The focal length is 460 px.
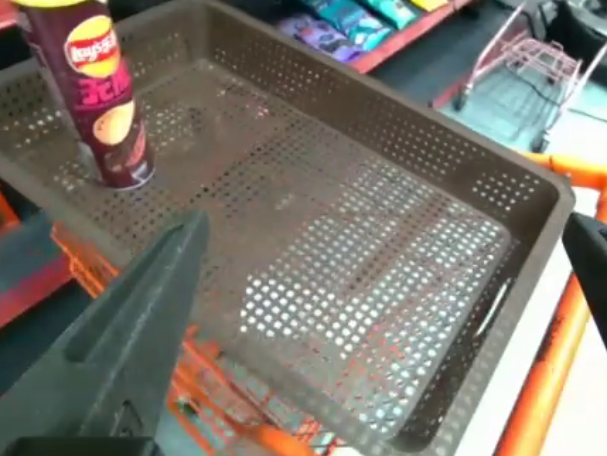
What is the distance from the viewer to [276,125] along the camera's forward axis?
54.8 centimetres

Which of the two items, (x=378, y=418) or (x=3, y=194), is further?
(x=3, y=194)

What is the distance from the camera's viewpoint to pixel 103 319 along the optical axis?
0.088 metres

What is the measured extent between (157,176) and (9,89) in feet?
0.488

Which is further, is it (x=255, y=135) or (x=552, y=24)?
(x=552, y=24)

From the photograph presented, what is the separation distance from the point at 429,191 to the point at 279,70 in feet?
0.747

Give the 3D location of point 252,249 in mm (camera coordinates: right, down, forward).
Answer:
(-47, 21, 451)

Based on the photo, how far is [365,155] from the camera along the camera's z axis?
1.748 feet

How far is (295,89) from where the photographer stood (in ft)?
1.829

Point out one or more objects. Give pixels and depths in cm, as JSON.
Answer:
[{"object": "upright crisp can", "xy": [91, 89], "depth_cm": 38.4}, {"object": "brown perforated tray", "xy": [331, 153], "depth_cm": 53.0}]

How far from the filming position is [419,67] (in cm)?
150.8

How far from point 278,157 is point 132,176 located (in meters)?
0.148

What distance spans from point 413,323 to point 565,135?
1.644 metres

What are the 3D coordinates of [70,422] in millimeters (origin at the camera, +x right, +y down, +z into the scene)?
(-33, 28, 69)

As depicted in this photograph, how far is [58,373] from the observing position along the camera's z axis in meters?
0.077

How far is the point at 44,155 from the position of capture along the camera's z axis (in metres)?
0.483

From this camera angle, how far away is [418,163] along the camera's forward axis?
20.14 inches

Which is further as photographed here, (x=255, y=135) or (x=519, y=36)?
(x=519, y=36)
